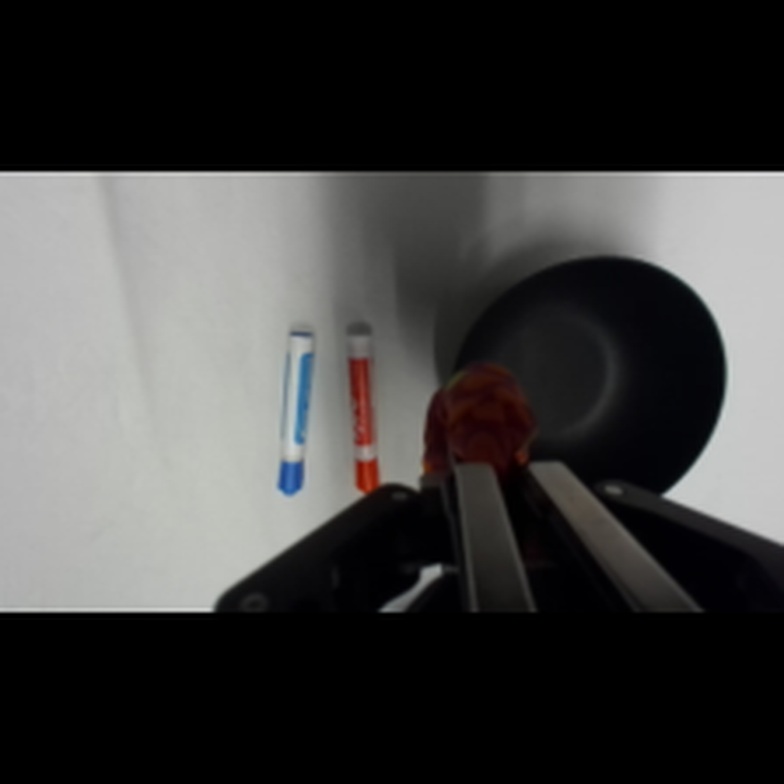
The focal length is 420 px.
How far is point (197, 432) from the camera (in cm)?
31.7
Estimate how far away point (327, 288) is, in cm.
29.5
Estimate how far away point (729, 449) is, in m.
0.344
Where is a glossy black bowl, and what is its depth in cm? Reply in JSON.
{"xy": [621, 369], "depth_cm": 31.0}
